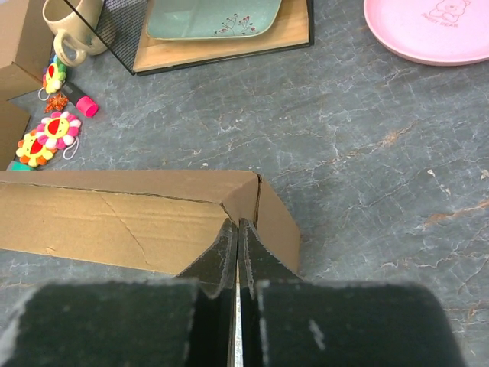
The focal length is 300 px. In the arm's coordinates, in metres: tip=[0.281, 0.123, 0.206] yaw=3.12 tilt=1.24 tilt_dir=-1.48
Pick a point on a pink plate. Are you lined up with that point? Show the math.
Pink plate: pixel (430, 32)
Going straight down, the gripper lands at: (297, 264)
Gap right in the picture ≈ 0.183 m
Gap up in the picture ≈ 0.267 m
Picture right, in the arm's axes = (cos(yaw), sin(yaw)) = (cos(3.12), sin(3.12)) = (-1.000, 0.022)
Picture up, in the arm's axes = (-sin(yaw), cos(yaw)) = (-0.022, -1.000)
Move = gap right × picture right + gap up × picture up = 0.183 × (-1.000, 0.022) + 0.267 × (-0.022, -1.000) = (-0.189, -0.263) m
New position = tip + move = (0.281, 0.123) + (-0.189, -0.263) = (0.092, -0.140) m
Distance to move = √((-0.189)² + (-0.263)²) = 0.324 m
Lined up (within 0.02 m)? 0.324 ≥ 0.02, so no
